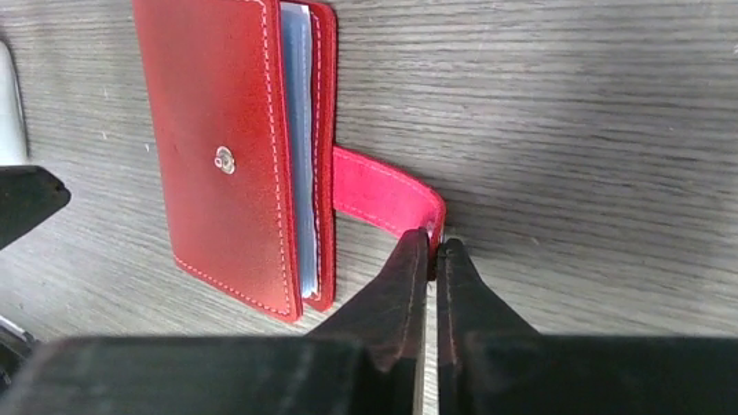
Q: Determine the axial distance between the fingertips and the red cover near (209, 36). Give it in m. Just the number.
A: 0.05
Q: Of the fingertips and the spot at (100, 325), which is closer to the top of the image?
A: the fingertips
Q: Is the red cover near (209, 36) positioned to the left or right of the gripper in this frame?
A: left
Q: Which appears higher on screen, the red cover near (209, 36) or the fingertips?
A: the red cover near (209, 36)
